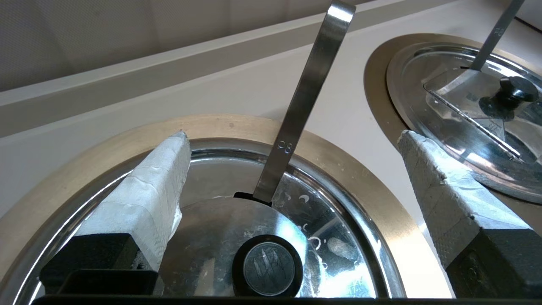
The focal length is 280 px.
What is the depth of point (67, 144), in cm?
22.1
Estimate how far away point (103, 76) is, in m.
0.234
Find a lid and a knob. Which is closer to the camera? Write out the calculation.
Lid: at (203, 242), depth ≈ 19.1 cm
Knob: at (267, 266), depth ≈ 16.7 cm
Compare the depths: 16.7 < 19.1
Answer: knob
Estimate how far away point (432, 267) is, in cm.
20.0
